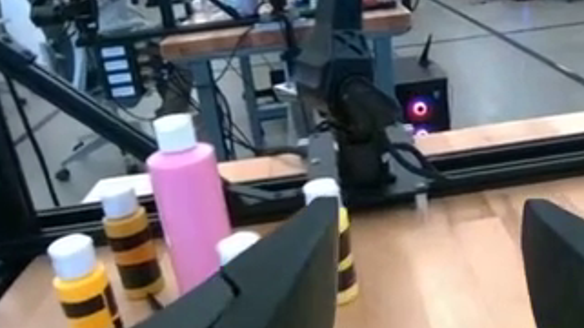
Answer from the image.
Operator: If I poke the yellow bottle @ (82, 288) on its left side, will it slide toward the centre of the photo?
Robot: yes
Operator: Moving from the pink paint bottle @ (184, 163) to the yellow bottle @ (82, 288), does the horizontal pixel coordinate increase?
Robot: no
Operator: Suppose a robot must pull the pink paint bottle @ (184, 163), not push it, so it lines up with the image centre. Which side of the pink paint bottle @ (184, 163) should the gripper hold, left or right?
Robot: right
Operator: If pixel rows were numbered from the bottom of the photo upward, which of the pink paint bottle @ (184, 163) or the yellow bottle @ (82, 288) would sit on a lower-numbered row?
Robot: the yellow bottle
